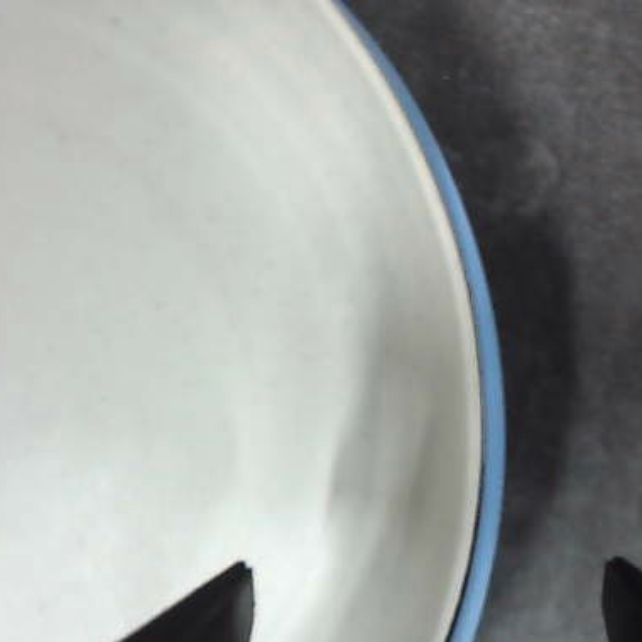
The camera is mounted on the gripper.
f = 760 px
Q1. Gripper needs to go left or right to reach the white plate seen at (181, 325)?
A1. left

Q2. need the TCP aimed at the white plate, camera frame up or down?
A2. up

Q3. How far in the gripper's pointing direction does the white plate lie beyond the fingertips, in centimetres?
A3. 4.2 cm

